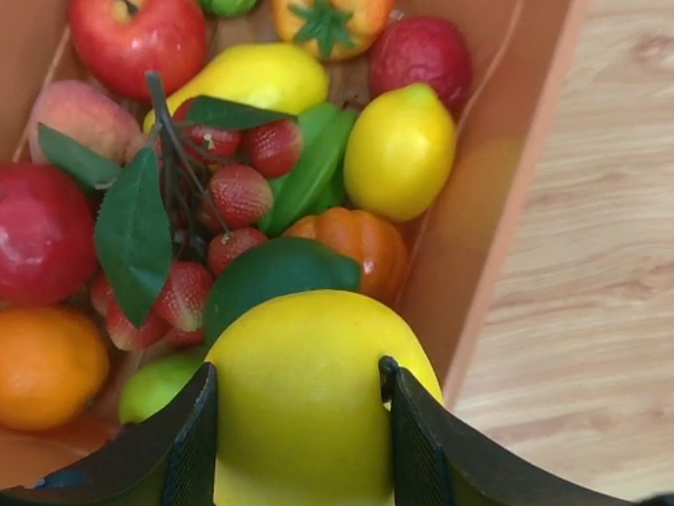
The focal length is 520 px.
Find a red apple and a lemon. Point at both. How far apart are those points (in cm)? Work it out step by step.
Red apple: at (131, 31), depth ~ 29.3 cm
Lemon: at (401, 146), depth ~ 29.0 cm
Gap across the image ~ 16.6 cm
Depth gap = 29.3 - 29.0 = 0.3 cm
Total distance = sqrt(gap across the image**2 + depth gap**2) = sqrt(16.6**2 + 0.3**2) = 16.6 cm
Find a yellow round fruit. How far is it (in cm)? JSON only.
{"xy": [302, 466], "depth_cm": 13.0}
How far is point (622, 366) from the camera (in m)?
0.41
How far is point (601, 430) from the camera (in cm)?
40.6
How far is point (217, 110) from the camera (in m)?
0.27
